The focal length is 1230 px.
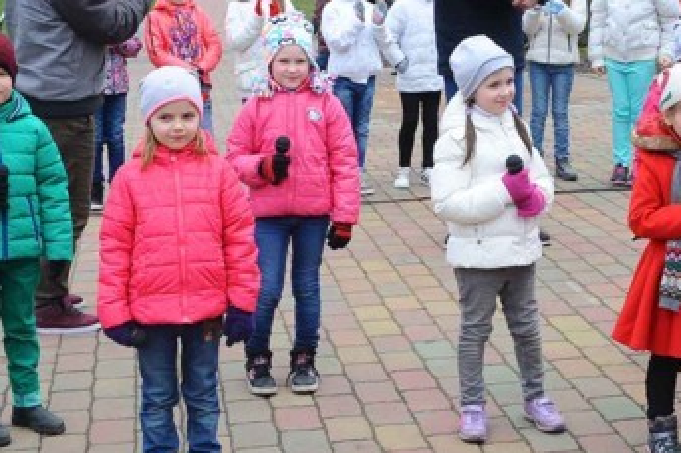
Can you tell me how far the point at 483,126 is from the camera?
4.53 m

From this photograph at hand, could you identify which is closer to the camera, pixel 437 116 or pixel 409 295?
pixel 409 295

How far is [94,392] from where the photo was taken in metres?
5.24

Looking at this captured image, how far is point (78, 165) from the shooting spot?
5.93 meters

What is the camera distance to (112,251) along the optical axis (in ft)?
13.0

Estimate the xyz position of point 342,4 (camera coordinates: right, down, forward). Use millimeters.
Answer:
(14, -1534, 8443)

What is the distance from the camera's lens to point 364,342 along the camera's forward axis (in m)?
5.80

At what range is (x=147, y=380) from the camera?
4.07m

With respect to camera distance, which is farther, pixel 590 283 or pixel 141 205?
pixel 590 283

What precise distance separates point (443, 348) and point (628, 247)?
2100mm

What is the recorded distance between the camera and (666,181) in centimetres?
421

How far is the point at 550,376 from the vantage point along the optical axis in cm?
530

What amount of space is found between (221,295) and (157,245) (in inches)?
10.5

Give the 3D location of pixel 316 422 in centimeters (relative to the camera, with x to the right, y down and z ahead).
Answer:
(-9, 76, 490)

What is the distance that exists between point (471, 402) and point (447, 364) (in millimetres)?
840

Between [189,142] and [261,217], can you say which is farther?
[261,217]

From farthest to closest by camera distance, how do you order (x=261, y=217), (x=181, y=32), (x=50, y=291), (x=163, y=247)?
(x=181, y=32) → (x=50, y=291) → (x=261, y=217) → (x=163, y=247)

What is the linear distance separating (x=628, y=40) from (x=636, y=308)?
4.59 metres

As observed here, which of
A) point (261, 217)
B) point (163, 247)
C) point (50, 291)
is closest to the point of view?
point (163, 247)

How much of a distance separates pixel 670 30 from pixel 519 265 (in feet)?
15.1

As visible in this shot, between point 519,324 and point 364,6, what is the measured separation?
14.1ft

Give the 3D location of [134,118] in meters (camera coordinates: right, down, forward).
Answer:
(-2.12, -1.11, 12.57)

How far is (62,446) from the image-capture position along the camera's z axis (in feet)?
15.5
